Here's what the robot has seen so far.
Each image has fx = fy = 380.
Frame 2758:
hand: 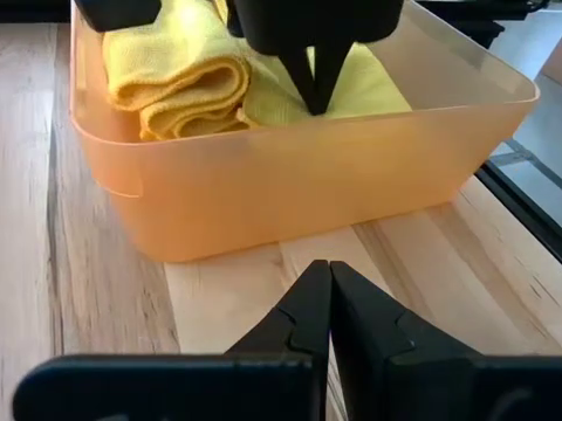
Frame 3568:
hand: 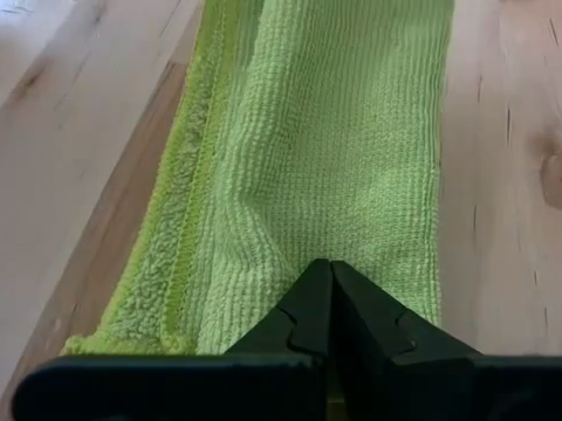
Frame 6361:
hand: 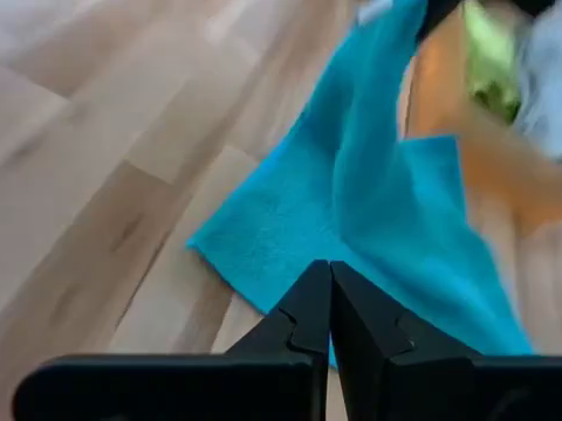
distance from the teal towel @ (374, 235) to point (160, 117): 6.3 inches.
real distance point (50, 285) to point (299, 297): 5.8 inches.
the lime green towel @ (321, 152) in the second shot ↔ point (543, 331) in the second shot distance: 3.2 inches.
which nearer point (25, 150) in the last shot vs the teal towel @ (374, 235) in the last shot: Point (25, 150) in the last shot.
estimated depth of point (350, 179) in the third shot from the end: 6.1 inches.
